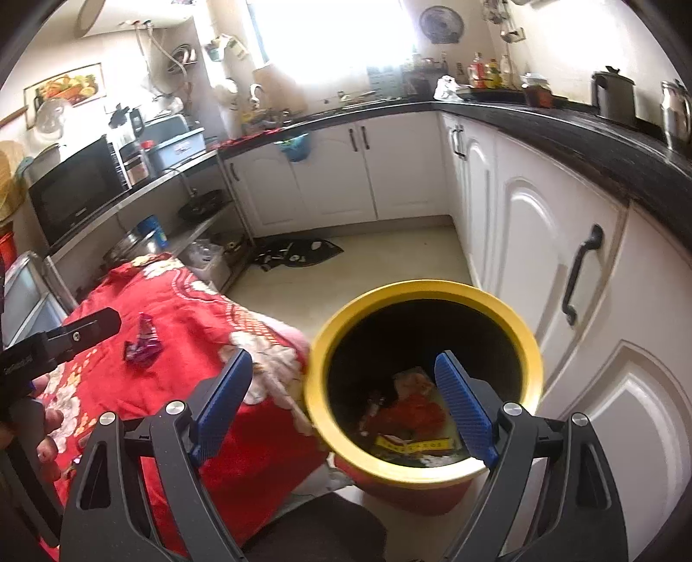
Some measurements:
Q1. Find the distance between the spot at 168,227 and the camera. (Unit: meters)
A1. The spot at 168,227 sits about 1.40m away.

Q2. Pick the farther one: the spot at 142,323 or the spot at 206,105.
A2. The spot at 206,105, it's more distant.

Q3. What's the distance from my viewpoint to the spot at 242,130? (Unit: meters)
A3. The camera is 1.69m from the spot at 242,130.

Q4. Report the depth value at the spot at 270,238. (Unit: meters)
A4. Close to 1.74m.

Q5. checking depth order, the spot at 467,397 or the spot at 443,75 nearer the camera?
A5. The spot at 467,397, by the look of it.

